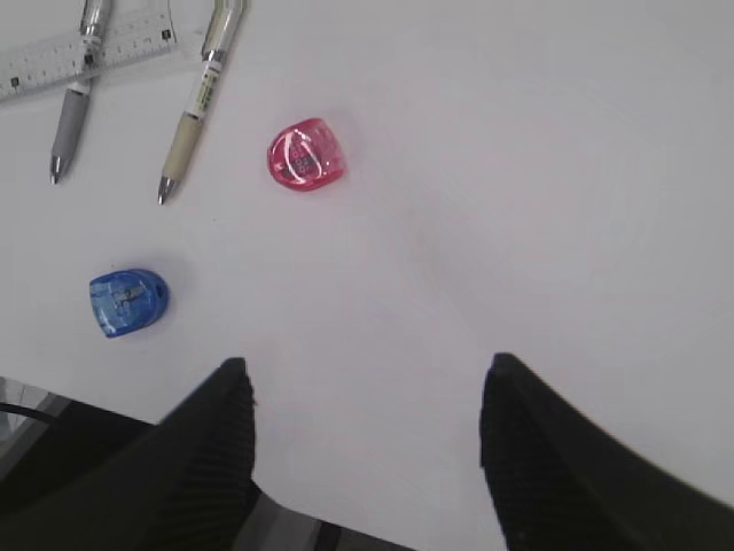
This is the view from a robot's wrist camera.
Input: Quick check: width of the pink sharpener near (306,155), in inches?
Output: about 1.7 in
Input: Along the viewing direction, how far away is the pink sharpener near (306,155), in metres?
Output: about 0.318 m
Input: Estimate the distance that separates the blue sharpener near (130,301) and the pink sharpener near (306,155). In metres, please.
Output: about 0.132 m
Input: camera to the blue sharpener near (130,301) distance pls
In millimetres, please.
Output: about 326 mm
